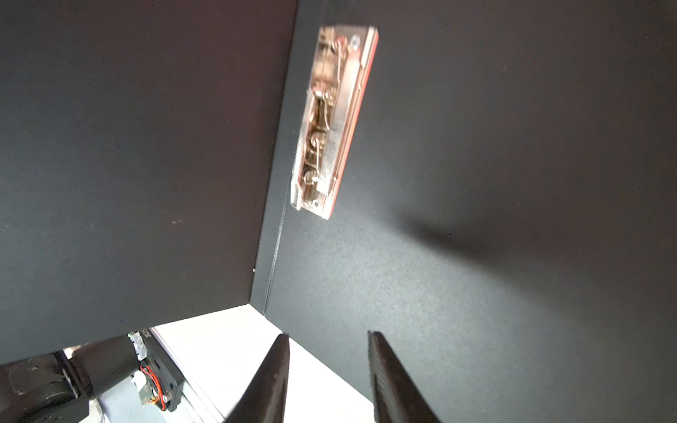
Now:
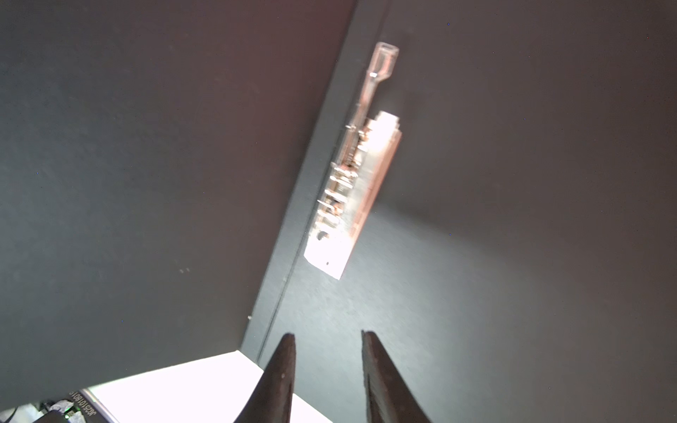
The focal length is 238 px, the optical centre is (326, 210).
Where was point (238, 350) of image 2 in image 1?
[248, 303]
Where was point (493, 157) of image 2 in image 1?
out of view
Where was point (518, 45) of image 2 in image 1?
out of view
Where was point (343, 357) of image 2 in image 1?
[342, 307]
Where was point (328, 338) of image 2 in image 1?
[326, 286]
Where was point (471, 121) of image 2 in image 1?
out of view
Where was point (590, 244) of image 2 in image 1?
out of view
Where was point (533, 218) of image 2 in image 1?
out of view
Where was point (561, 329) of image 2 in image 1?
out of view
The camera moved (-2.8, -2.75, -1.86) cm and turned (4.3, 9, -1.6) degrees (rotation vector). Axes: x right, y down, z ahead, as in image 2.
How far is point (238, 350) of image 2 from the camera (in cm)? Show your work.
In image 1: (248, 303)
Lens distortion: small, but non-square pixels can throw off triangulation
Depth ≈ 20.5 cm
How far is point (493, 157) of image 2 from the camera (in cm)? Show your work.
In image 1: out of view, so can't triangulate
Depth ≈ 12.8 cm
